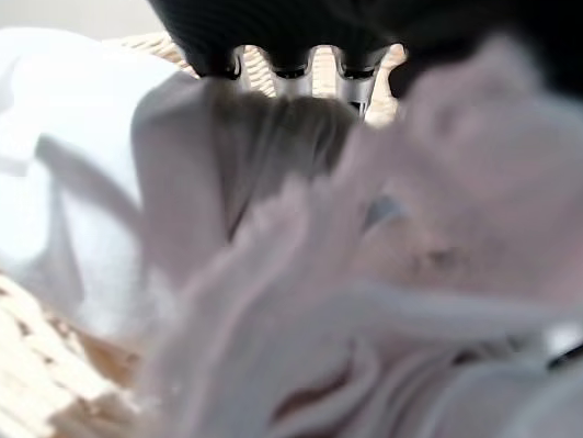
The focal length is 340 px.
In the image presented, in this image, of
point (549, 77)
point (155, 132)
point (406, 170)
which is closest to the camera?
point (549, 77)

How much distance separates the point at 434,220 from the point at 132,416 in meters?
0.146

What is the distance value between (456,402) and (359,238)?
0.043 metres

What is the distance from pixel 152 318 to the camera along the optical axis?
0.351 feet

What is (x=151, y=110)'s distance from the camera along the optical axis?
0.365 ft

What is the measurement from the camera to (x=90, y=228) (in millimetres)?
114

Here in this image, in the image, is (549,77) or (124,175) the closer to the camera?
(549,77)

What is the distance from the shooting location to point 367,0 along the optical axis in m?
0.060

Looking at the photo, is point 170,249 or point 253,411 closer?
point 253,411

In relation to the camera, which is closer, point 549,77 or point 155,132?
point 549,77

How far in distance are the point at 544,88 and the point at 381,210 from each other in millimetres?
41

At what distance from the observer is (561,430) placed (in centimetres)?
6.5

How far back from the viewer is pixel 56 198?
117 mm

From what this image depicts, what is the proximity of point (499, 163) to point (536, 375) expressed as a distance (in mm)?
47

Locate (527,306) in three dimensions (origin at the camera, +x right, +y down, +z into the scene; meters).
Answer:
(0.053, 0.020, 0.074)

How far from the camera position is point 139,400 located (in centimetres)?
9.0

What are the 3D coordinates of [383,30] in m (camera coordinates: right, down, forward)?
(0.017, -0.034, 0.065)

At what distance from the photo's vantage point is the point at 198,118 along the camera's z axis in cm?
11.0

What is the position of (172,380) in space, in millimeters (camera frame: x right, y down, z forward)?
(-31, 41, 86)

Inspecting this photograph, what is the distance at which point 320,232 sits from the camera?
0.089m

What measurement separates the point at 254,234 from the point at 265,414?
4.5 centimetres

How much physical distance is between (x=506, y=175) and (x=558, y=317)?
0.112 feet

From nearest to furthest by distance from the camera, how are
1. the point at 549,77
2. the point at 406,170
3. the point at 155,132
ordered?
the point at 549,77, the point at 406,170, the point at 155,132
